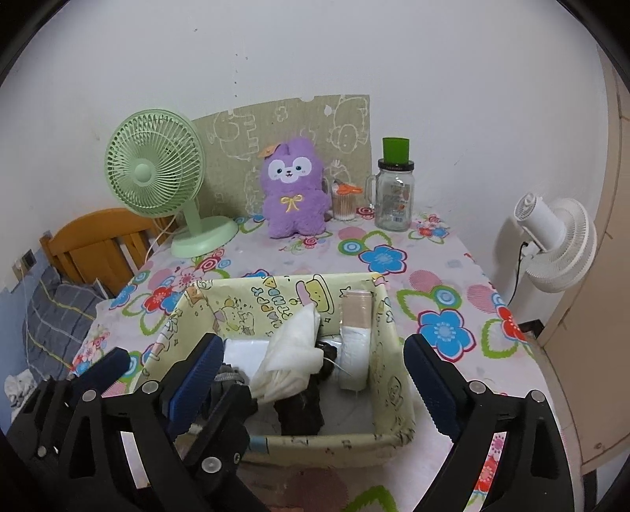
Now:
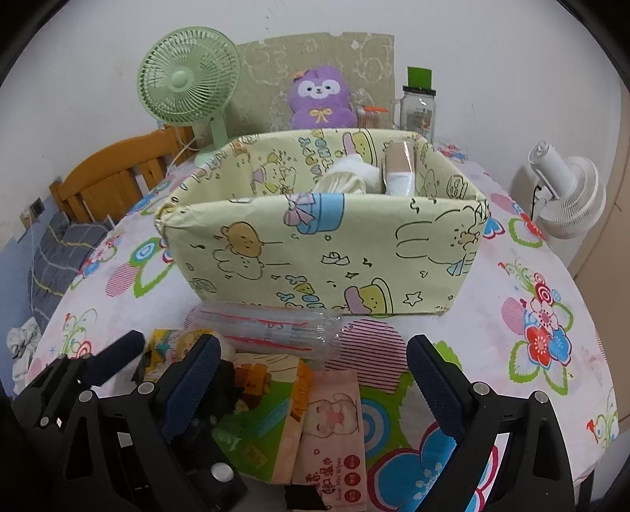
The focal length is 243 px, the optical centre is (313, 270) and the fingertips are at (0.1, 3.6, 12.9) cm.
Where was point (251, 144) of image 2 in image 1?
[207, 289]
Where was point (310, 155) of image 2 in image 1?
[265, 304]
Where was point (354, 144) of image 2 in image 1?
[309, 293]
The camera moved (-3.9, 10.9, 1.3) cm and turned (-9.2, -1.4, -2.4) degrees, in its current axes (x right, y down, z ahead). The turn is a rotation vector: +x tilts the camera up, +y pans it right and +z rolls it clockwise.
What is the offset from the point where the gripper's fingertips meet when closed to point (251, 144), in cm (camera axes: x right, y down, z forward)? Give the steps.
In image 1: (207, 289)
Lens distortion: too large to triangulate
Depth: about 22.3 cm
Right of the camera: about -6.4 cm
Down from the camera: about -13.0 cm
From the fingertips = (right, down, depth) - fingertips = (-6.4, -13.0, 22.3) - (0.1, 3.6, 12.9) = (-6.5, -16.6, 9.4) cm
Is that point where the fingertips would close? no
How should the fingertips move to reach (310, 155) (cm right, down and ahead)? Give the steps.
In image 1: (265, 304)
Lens distortion: too large to triangulate
Depth: about 22.6 cm
Right of the camera: about -0.3 cm
Down from the camera: about -11.5 cm
From the fingertips = (right, down, depth) - fingertips = (-0.3, -11.5, 22.6) - (0.1, 3.6, 12.9) = (-0.4, -15.1, 9.7) cm
Is that point where the fingertips would close? no
